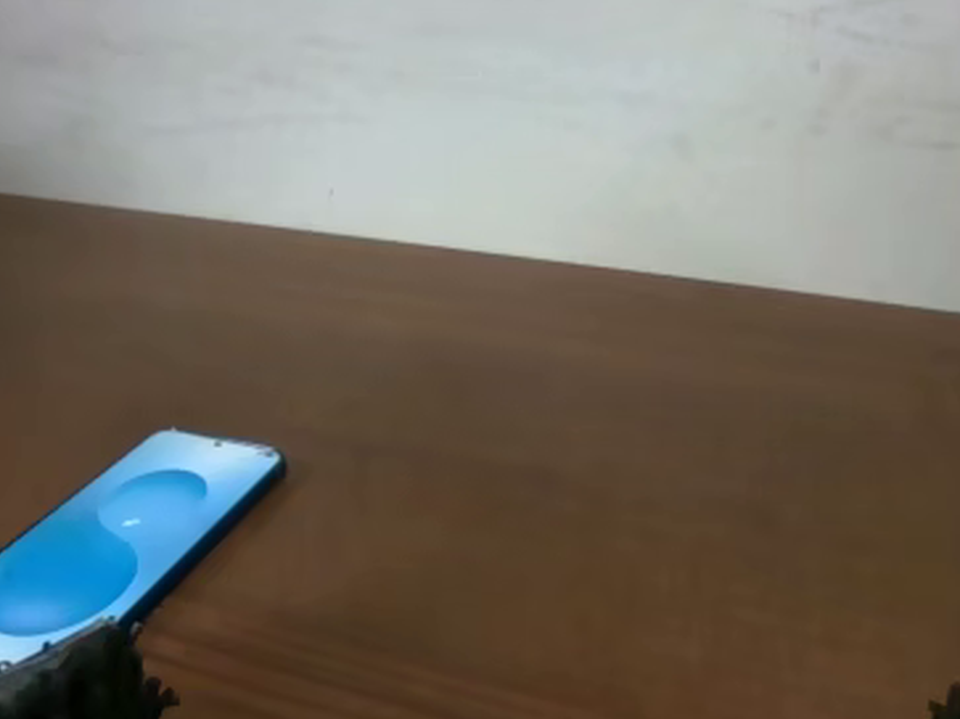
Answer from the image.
Determine the axial distance between the fingertips and the phone. Use cm. Just the number.
19.7
Side of the phone with respect to the end effector: left or right?
left
